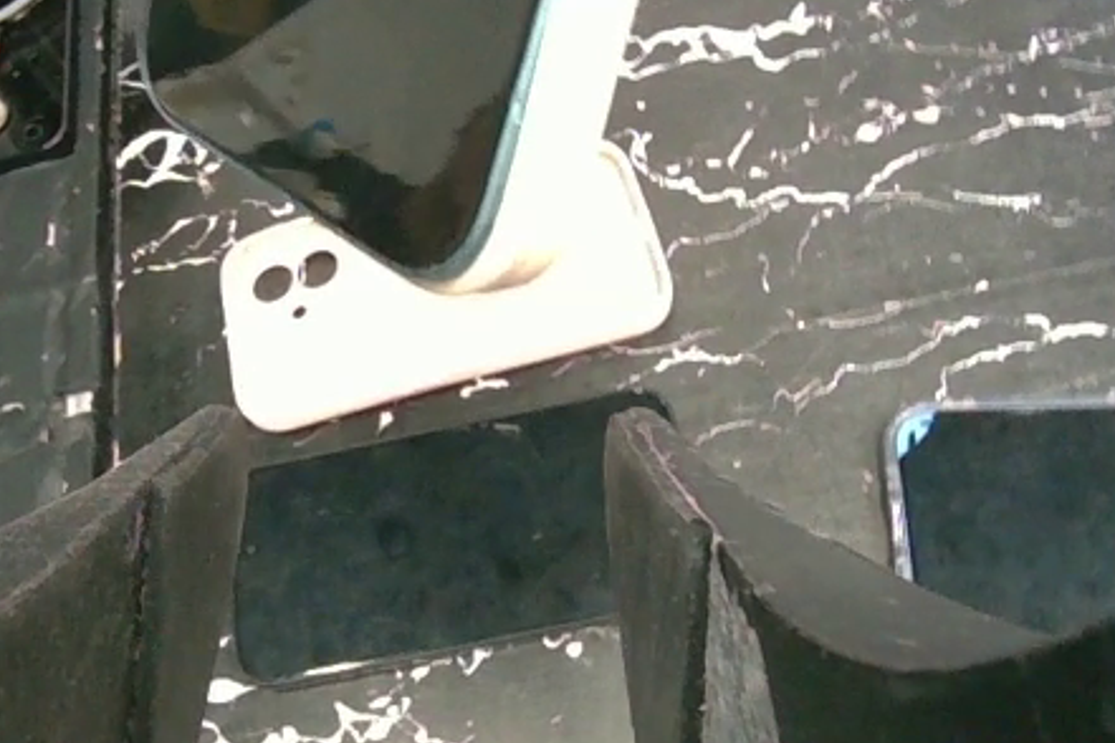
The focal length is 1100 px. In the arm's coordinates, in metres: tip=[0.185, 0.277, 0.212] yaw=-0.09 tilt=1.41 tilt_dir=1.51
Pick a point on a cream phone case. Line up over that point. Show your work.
Cream phone case: pixel (352, 339)
Spot straight below the gripper: (569, 699)
Offset right in the picture ≈ -0.067 m
Offset up in the picture ≈ 0.122 m
Picture right, in the arm's axes = (cos(yaw), sin(yaw)) = (cos(-0.09), sin(-0.09)) = (0.996, -0.090)
Picture up, in the arm's axes = (-sin(yaw), cos(yaw)) = (0.090, 0.996)
Move = offset right × picture right + offset up × picture up = -0.067 × (0.996, -0.090) + 0.122 × (0.090, 0.996) = (-0.056, 0.128) m
New position = tip + move = (0.185, 0.277) + (-0.056, 0.128) = (0.129, 0.405) m
Distance to move = √((-0.056)² + 0.128²) = 0.140 m
Lined up before the move (within 0.02 m)? 0.140 ≥ 0.02, so no
